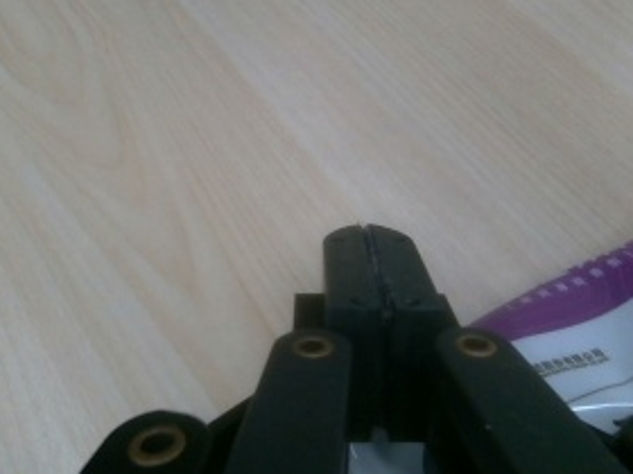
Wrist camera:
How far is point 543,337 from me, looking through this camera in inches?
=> 3.6 inches
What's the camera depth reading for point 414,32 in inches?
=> 6.0 inches
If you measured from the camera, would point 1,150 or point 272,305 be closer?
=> Point 272,305
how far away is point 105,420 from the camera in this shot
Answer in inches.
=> 4.7 inches
